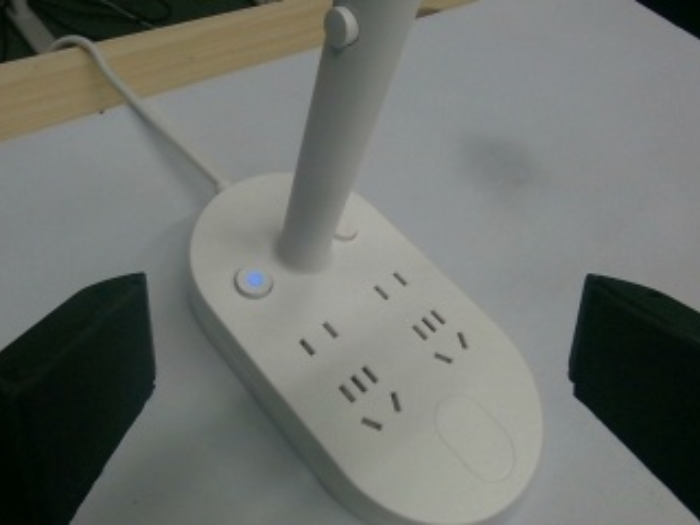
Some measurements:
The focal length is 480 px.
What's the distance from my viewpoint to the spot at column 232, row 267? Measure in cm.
20.0 cm
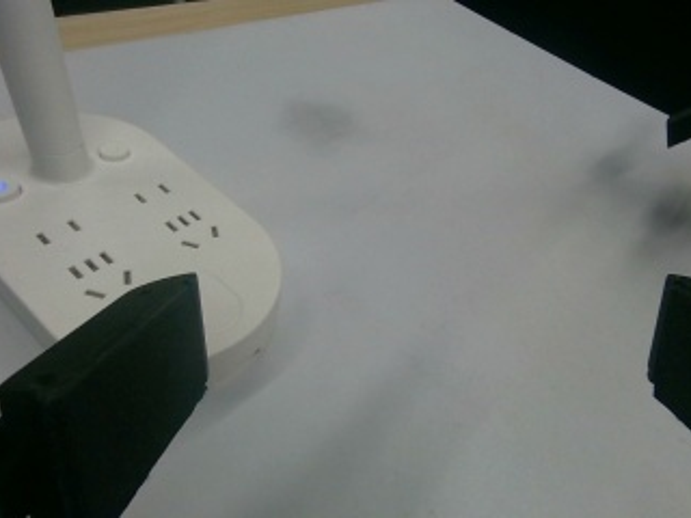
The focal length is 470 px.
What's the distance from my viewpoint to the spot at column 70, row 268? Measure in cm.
20.0 cm
